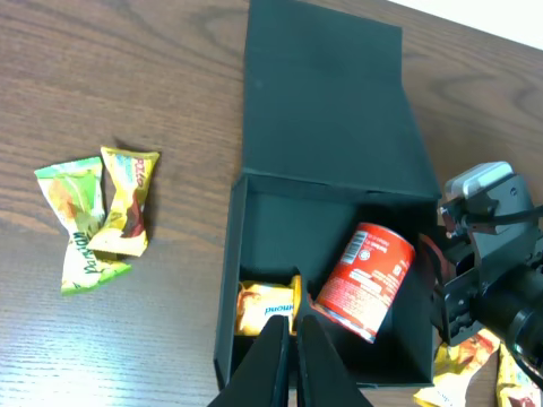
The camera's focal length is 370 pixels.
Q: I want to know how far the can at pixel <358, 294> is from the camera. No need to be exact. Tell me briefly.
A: The can at pixel <358, 294> sits 34 centimeters from the camera.
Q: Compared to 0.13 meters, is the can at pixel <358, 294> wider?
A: Nope.
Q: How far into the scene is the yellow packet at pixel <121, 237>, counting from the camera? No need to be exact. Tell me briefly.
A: The yellow packet at pixel <121, 237> lies at roughly 32 centimeters from the camera.
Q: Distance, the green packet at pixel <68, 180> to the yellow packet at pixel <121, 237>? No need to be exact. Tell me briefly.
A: The green packet at pixel <68, 180> and the yellow packet at pixel <121, 237> are 8 centimeters apart.
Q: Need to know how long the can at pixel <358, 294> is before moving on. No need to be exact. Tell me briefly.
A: At full length, the can at pixel <358, 294> measures close to 10 centimeters.
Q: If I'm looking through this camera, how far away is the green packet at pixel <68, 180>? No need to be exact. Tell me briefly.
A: The green packet at pixel <68, 180> sits 33 centimeters from the camera.
